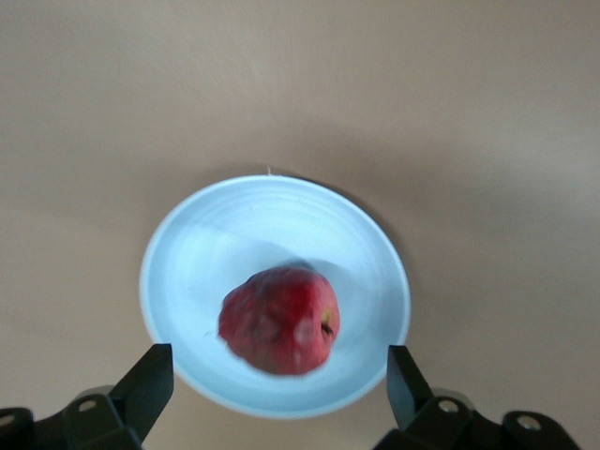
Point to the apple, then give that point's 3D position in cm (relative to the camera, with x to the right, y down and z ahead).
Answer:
[278,320], at (-1.4, 5.4, 21.7)

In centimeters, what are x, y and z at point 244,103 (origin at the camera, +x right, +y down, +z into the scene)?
(-4.1, -8.7, 25.1)

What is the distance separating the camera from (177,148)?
10.44 inches

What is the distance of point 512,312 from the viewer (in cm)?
27.9

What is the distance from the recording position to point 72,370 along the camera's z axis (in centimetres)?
33.7

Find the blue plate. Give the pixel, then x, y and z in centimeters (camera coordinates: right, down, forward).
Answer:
[271, 234], at (-2.4, 0.4, 27.6)

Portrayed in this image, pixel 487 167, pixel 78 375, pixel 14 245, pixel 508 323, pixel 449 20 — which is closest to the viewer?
pixel 449 20

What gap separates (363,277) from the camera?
27.3 cm

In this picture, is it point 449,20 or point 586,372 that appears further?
point 586,372

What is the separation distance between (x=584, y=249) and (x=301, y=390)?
241 mm

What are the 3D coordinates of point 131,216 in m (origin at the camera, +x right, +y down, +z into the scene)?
(-0.135, -0.010, 0.285)

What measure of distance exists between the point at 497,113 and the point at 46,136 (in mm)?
324

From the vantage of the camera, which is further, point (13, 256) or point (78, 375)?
point (78, 375)

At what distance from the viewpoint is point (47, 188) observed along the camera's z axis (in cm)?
28.4

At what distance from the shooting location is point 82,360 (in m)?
0.33

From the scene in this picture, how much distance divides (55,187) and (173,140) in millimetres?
107

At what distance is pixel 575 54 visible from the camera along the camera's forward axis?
22.4cm

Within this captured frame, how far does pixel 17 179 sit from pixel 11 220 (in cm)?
3.7

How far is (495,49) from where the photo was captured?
8.95 inches
